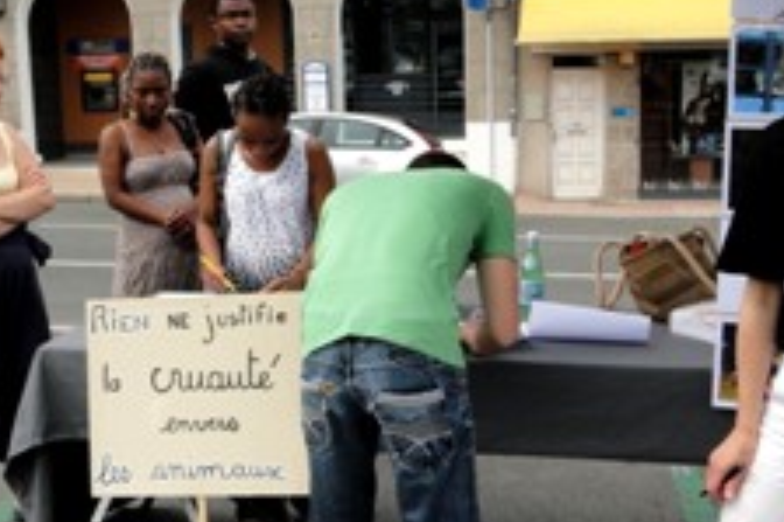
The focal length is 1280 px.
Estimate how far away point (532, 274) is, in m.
4.260
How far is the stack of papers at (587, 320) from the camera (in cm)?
379.1
